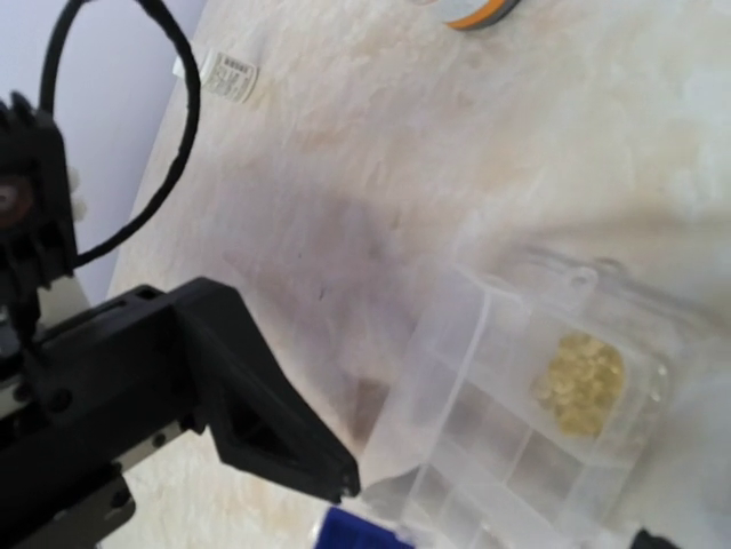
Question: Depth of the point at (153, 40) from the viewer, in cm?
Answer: Close to 75.6 cm.

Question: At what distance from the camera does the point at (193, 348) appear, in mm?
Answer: It's about 181 mm away.

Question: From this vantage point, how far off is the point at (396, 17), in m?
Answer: Roughly 0.275 m from the viewpoint.

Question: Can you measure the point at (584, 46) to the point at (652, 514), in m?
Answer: Somewhere around 0.136 m.

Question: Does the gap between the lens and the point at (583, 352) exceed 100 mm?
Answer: yes

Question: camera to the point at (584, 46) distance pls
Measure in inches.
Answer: It's roughly 6.7 in from the lens.

